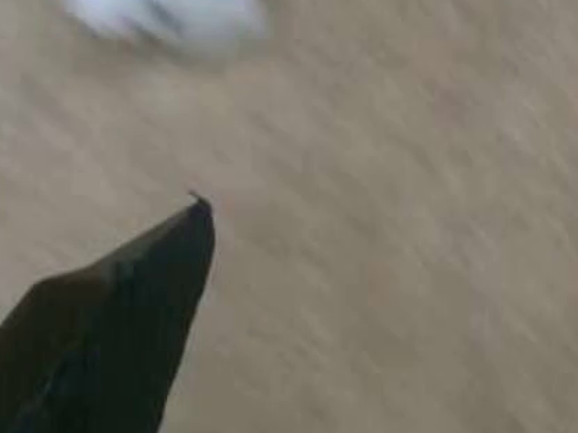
Q1. Compute the depth of the surface at column 332, row 227 in camera coordinates. Answer in a sentence.
A1. The surface at column 332, row 227 lies at roughly 12.7 in from the camera.

Q2. Q: distance between the surface at column 337, row 270 and the surface at column 373, row 240? Answer in a sentence.
A2. Going straight from the surface at column 337, row 270 to the surface at column 373, row 240 covers 0.8 in.

Q3. Estimate the camera's range to the surface at column 308, row 67. Answer in a sentence.
A3. In camera coordinates, the surface at column 308, row 67 has a depth of 14.3 in.

Q4. please estimate depth for the surface at column 269, row 114
Answer in a sentence.
A4. Seen from the camera, the surface at column 269, row 114 lies at a depth of 14.0 in.

